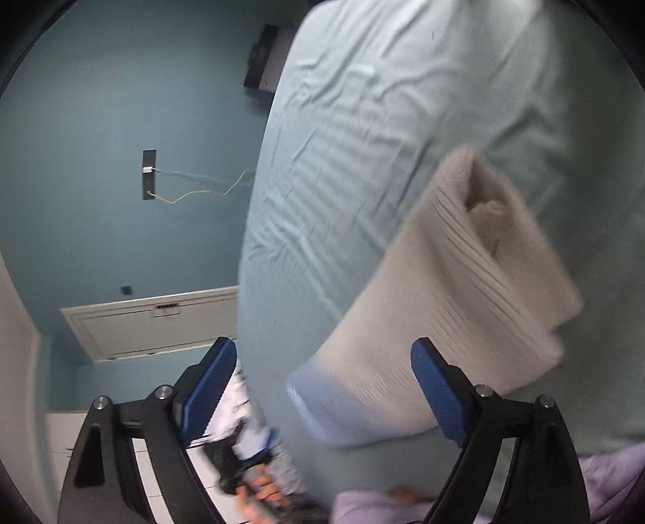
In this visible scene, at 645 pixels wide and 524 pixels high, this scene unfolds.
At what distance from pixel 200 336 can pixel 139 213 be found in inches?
49.47

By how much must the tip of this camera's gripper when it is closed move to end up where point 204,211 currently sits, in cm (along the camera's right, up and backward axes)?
(-86.6, 52.8, -143.4)

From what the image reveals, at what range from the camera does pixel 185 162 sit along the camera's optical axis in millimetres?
1302

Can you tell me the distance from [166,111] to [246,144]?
24.76 inches

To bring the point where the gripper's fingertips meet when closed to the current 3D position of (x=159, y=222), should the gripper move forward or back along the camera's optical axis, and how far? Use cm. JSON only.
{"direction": "forward", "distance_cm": 128.7}

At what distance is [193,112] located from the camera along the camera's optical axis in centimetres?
113.7

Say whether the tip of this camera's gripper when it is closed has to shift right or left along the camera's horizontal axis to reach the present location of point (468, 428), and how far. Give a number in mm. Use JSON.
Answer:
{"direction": "right", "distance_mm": 48}

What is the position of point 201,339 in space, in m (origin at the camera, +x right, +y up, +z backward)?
(-1.180, -0.553, -2.096)

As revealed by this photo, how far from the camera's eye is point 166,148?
1.18 metres

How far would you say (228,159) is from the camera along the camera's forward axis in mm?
1451

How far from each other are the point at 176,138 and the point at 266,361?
1449 millimetres

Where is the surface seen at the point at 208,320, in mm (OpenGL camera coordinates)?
(-1056, -352, -2039)

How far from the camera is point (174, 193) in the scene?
4.512 ft

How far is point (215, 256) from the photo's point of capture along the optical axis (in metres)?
1.80

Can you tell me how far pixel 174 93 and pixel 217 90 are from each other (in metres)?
0.28

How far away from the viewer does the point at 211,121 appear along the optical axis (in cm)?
124.1

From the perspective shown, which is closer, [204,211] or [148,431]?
[148,431]

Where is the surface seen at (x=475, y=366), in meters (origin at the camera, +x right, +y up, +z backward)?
(0.139, -0.080, -0.192)

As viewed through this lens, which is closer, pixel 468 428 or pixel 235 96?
pixel 468 428

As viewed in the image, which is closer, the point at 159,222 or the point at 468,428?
the point at 468,428

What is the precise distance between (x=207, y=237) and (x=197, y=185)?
0.40 metres

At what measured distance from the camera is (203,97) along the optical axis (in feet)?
3.64

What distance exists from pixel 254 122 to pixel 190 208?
73.5cm

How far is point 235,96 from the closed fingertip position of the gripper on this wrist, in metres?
1.74

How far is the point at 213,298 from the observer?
1.95m
